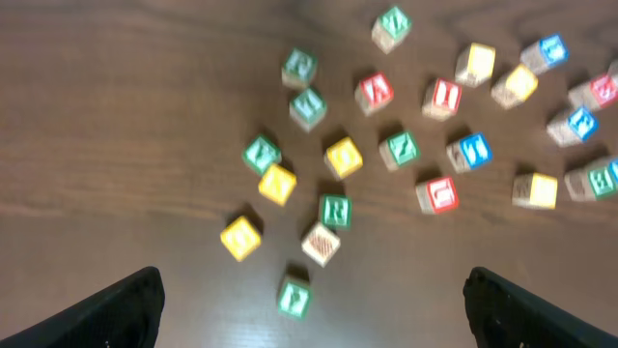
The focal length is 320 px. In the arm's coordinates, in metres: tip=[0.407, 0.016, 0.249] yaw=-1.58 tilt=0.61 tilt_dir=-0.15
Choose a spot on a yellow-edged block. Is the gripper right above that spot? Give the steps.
Yellow-edged block: pixel (277, 184)
Where the gripper would land: (287, 238)
Offset right in the picture ≈ -0.012 m
Offset up in the picture ≈ 0.057 m
Picture right, in the arm's axes = (cos(yaw), sin(yaw)) = (cos(-1.58), sin(-1.58)) = (-0.009, -1.000)
Picture up, in the arm's axes = (-sin(yaw), cos(yaw)) = (1.000, -0.009)
Move = offset right × picture right + offset up × picture up = -0.012 × (-0.009, -1.000) + 0.057 × (1.000, -0.009) = (0.057, 0.011) m
Target = tip + move = (0.407, 0.016) + (0.057, 0.011) = (0.464, 0.027) m
Length of the move = √(0.057² + 0.011²) = 0.058 m
Lined up (within 0.02 m)? 0.058 ≥ 0.02, so no
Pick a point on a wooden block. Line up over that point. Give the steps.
Wooden block: pixel (241, 238)
Where the gripper would land: (287, 238)
Offset right in the picture ≈ -0.046 m
Offset up in the picture ≈ 0.002 m
Picture right, in the arm's axes = (cos(yaw), sin(yaw)) = (cos(-1.58), sin(-1.58)) = (-0.009, -1.000)
Picture up, in the arm's axes = (-sin(yaw), cos(yaw)) = (1.000, -0.009)
Move = offset right × picture right + offset up × picture up = -0.046 × (-0.009, -1.000) + 0.002 × (1.000, -0.009) = (0.002, 0.046) m
Target = tip + move = (0.407, 0.016) + (0.002, 0.046) = (0.409, 0.062) m
Length of the move = √(0.002² + 0.046²) = 0.046 m
Lined up before moving (within 0.02 m)? 0.046 ≥ 0.02, so no
